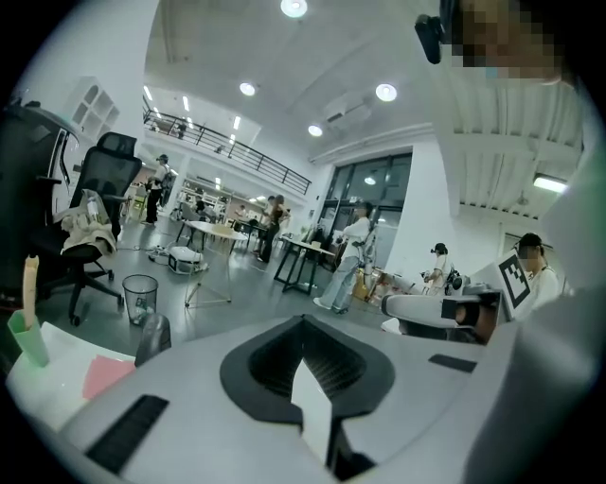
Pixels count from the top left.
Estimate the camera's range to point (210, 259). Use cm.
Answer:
Measured from the camera, point (210, 259) is 230.6 centimetres away.
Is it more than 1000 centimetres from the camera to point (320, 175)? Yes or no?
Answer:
no
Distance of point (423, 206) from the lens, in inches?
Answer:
Along the camera's viewing axis, point (423, 206) is 117.3 inches out.
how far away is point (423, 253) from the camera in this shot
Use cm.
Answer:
The estimated depth of point (423, 253) from the camera is 275.2 centimetres.
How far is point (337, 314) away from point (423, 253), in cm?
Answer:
From point (337, 314) to point (423, 253) it is 259.3 centimetres.
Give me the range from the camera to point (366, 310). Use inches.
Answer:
Measured from the camera, point (366, 310) is 93.0 inches away.
